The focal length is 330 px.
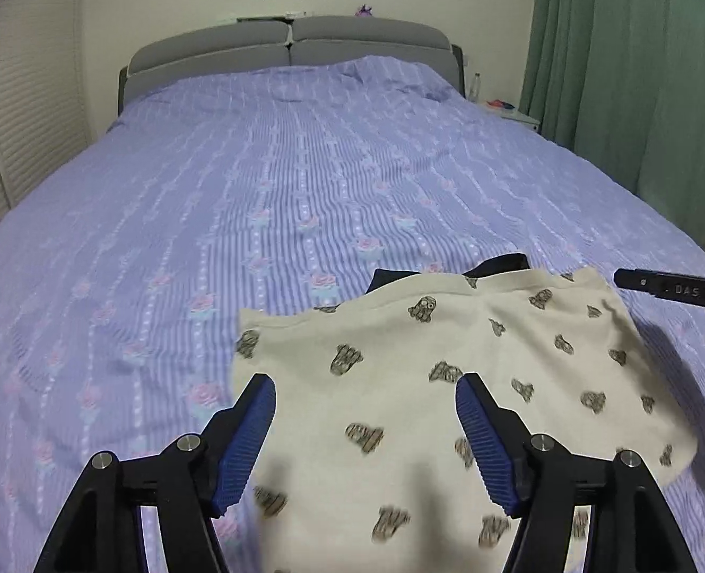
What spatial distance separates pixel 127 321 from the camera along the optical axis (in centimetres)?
20.5

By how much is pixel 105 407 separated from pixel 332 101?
87.0 cm

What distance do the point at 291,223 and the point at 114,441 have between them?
234 mm

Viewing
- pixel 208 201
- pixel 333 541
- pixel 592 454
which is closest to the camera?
pixel 333 541

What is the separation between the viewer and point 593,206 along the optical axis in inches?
15.77

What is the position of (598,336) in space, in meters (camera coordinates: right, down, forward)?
(0.204, 0.040, 0.213)

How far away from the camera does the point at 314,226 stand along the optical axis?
29.5 cm

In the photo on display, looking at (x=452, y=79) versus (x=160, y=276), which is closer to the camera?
(x=160, y=276)

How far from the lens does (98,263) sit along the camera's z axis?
25.2 cm

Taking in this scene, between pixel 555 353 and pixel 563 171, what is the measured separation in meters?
0.489

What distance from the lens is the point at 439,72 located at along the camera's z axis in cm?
142.9

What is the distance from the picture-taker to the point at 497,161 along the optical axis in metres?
0.482

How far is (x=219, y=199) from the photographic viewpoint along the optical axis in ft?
1.100

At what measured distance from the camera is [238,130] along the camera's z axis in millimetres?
562

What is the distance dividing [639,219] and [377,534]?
24.14 inches

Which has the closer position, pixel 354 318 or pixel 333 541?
pixel 333 541

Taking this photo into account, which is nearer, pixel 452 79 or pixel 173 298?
pixel 173 298

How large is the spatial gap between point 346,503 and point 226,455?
96 mm

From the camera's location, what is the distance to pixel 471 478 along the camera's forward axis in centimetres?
14.2

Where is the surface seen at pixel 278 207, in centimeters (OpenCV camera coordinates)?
(-7.5, -8.0, 31.9)

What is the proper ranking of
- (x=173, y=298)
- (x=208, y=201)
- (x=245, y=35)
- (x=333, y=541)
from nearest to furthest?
(x=333, y=541), (x=173, y=298), (x=208, y=201), (x=245, y=35)

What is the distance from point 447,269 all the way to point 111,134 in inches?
43.08

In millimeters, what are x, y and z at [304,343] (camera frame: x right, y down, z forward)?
(-29, 35, 197)
